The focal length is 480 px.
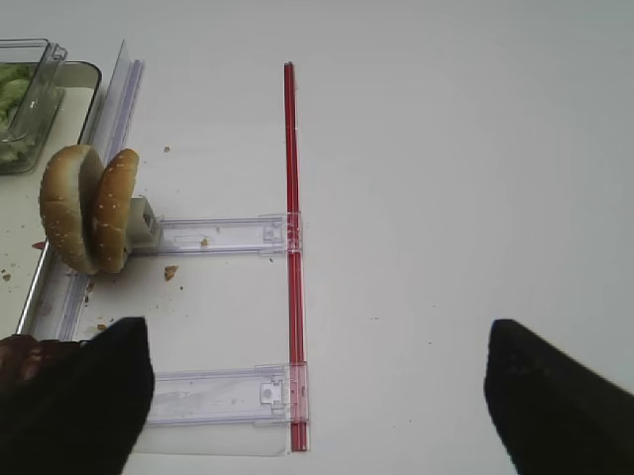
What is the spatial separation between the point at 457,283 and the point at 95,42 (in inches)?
18.67

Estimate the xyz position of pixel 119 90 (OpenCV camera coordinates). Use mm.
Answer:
(-208, -138, 507)

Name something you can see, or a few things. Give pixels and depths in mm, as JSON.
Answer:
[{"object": "counter", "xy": [446, 198], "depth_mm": 436}]

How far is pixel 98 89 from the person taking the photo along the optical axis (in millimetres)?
478

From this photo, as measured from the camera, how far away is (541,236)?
0.415 meters

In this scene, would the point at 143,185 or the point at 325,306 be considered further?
the point at 143,185

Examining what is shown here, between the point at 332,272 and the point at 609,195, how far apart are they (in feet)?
0.880

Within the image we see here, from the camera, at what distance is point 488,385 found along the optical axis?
0.118 metres

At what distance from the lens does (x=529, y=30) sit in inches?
23.51

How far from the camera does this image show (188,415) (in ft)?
1.049

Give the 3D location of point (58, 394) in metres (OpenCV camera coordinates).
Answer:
(-0.044, 0.029, 0.082)

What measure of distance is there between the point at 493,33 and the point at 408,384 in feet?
1.482

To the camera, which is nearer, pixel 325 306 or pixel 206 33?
pixel 325 306

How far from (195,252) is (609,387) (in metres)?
0.343

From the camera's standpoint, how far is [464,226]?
1.371 ft

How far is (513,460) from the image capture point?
0.347 ft

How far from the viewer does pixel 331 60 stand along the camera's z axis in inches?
21.62

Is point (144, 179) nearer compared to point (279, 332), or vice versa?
point (279, 332)
